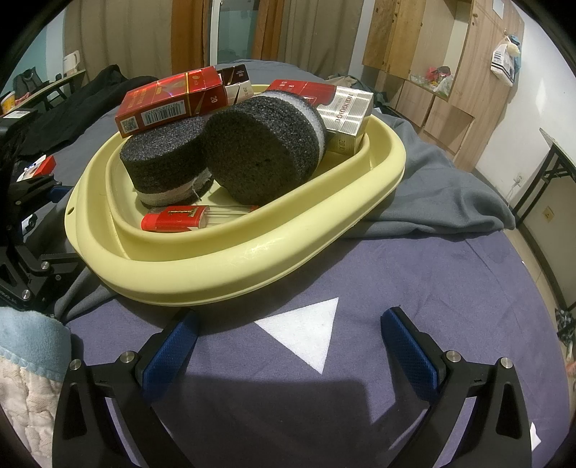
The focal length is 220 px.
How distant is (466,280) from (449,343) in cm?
6.8

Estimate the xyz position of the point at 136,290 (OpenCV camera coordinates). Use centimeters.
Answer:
(-6.6, 2.2, 8.1)

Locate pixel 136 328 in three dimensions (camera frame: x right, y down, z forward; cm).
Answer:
(-9.6, 5.6, 11.3)

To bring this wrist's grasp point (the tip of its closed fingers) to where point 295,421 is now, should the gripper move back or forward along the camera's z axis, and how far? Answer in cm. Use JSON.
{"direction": "back", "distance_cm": 3.5}

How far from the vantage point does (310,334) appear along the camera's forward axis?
0.128 metres

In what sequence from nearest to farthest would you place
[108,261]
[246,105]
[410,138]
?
1. [108,261]
2. [246,105]
3. [410,138]

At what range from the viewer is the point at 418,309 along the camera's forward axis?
0.461 feet

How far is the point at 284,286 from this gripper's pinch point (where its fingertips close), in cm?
1.9

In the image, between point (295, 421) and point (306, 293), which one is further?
point (306, 293)

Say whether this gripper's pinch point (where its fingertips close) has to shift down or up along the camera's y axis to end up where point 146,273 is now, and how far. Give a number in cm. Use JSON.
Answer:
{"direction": "up", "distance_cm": 2.3}

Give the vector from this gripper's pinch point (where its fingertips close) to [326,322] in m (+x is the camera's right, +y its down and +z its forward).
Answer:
(0.024, 0.014, 0.004)

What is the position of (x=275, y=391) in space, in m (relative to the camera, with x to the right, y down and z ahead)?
(-0.006, 0.083, 0.105)

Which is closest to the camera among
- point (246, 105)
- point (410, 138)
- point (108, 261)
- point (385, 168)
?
point (108, 261)

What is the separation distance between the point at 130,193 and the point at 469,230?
32.2 centimetres

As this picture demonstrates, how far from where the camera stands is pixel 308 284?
14.9 cm

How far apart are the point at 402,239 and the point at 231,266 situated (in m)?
0.157

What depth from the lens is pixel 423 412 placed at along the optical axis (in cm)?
9.1

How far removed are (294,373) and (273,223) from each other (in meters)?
0.085

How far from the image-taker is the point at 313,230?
101 mm

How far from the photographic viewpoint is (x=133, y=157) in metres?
0.111

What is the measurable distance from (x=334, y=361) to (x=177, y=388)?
9.3cm

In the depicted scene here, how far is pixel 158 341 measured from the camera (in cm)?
8.1

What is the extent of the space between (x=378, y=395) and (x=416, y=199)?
0.176m

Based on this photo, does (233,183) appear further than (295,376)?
Yes

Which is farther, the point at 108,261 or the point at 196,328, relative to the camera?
the point at 196,328

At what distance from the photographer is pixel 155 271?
83 mm

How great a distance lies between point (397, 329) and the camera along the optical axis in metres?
0.098
